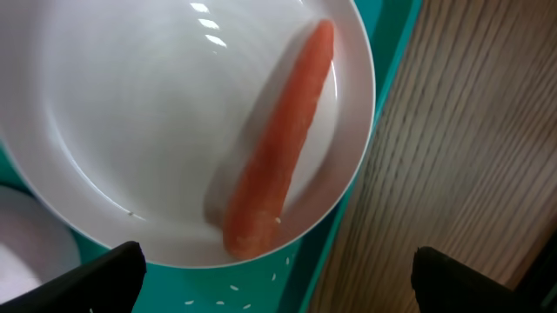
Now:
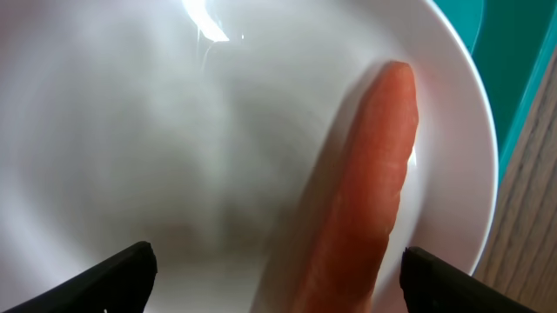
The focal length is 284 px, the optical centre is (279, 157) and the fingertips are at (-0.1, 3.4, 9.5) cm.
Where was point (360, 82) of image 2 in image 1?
[303, 30]
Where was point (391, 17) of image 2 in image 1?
out of view
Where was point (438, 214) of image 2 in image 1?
[345, 125]
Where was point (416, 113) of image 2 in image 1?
[332, 51]
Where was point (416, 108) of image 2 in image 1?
[334, 47]
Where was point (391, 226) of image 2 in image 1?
[309, 121]
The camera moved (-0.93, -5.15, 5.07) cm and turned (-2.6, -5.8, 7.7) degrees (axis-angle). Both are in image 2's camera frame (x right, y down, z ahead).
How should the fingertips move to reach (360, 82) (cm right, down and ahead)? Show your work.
Match in image 1: (303, 30)
Lens distortion: small
With the camera's turn undone = (303, 30) rotated by (2.6, 5.8, -7.7) degrees = (314, 9)
Parallax in y = 9 - 82 = -73 px
Pixels from centre = 9 - 157 = -148 px
Depth = (focal length · move down - pixels from centre · move ahead) / parallax = (284 · (-5.15) - (-148) · 5.07) / (-73) = (-1462.6 - (-750.36)) / (-73) = -712.24 / (-73) = 9.8 cm
Right of the camera = (x - centre x) · depth / focal length = (360 - 279) · 9.8 / 284 = 2.8 cm
Down from the camera = (y - centre y) · depth / focal length = (82 - 157) · 9.8 / 284 = -2.6 cm
Offset = (right, down, depth) - fingertips = (2.8, -2.6, 9.8) - (-0.1, 3.4, 9.5) = (2.9, -6.0, 0.3) cm
Between the fingers? no
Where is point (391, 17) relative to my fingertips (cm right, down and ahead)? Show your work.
Match in image 1: out of view, so can't triangulate
Depth by eye ≈ 8.0 cm
Right of the camera = (x - centre x) · depth / focal length = (391 - 279) · 8.0 / 284 = 3.2 cm
Down from the camera = (y - centre y) · depth / focal length = (17 - 157) · 8.0 / 284 = -3.9 cm
Offset = (right, down, depth) - fingertips = (3.2, -3.9, 8.0) - (-0.1, 3.4, 9.5) = (3.3, -7.3, -1.5) cm
Between the fingers? no
